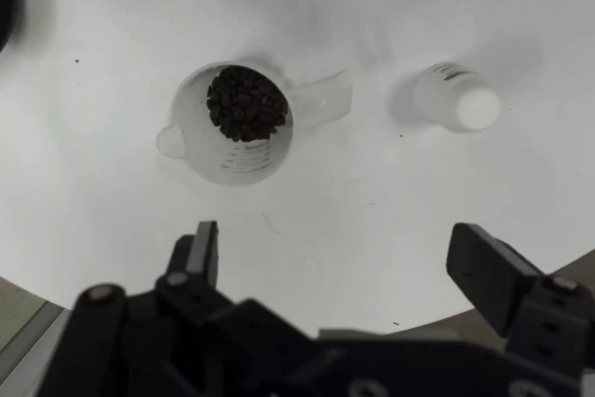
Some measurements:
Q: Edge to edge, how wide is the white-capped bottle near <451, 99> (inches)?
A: Around 1.6 inches
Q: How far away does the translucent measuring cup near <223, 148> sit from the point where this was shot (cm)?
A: Around 33.7 centimeters
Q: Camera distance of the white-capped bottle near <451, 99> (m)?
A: Around 0.265 meters
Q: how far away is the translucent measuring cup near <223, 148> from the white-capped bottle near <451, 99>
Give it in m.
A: Around 0.166 meters
